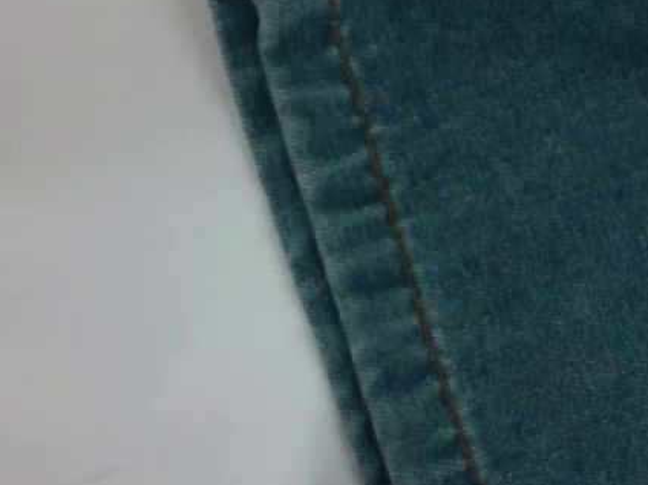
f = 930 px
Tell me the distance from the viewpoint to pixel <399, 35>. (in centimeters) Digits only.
18.7
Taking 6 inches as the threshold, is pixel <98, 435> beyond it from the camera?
yep
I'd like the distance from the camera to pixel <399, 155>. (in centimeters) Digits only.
18.7
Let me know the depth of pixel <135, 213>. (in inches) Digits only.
7.6
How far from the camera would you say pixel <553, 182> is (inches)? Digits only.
7.3
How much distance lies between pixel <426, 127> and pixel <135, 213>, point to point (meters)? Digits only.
0.062
